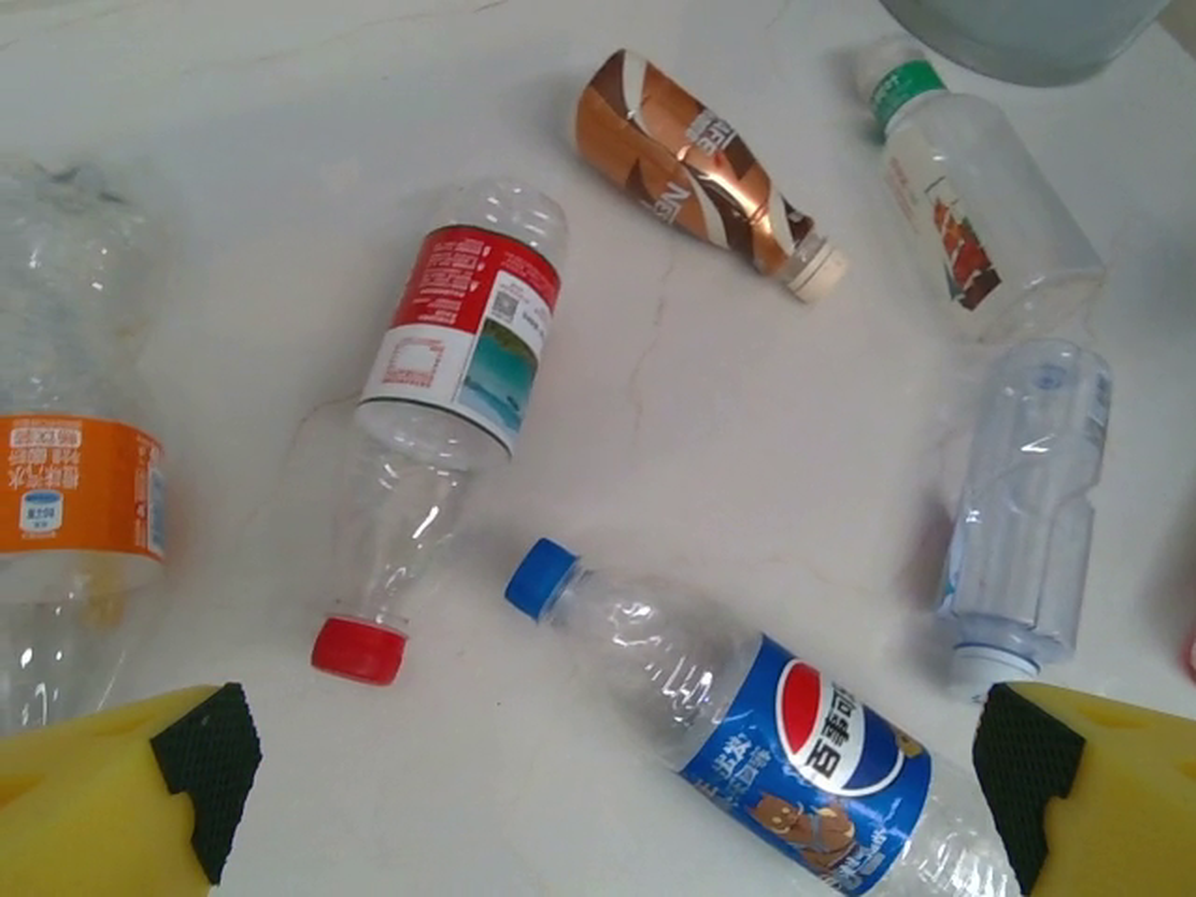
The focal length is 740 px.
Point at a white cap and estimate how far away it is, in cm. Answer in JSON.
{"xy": [978, 664], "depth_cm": 30.4}
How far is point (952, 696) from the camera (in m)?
0.331
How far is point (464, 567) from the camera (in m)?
0.320
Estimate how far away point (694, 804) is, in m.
0.297
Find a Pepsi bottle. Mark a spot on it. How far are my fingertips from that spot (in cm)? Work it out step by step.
Where the fingertips would meet: at (611, 720), depth ≈ 9.4 cm
Pepsi bottle: at (787, 752), depth ≈ 26.0 cm
Ahead = object depth − fingertip depth = 26.0 − 9.4 = 16.6 cm
Right of the fingertips ≈ 6.5 cm
Down from the fingertips ≈ 7.3 cm
Straight-line distance = √(ahead² + right² + down²) = √(16.6² + 6.5² + 7.3²) = 19.3 cm
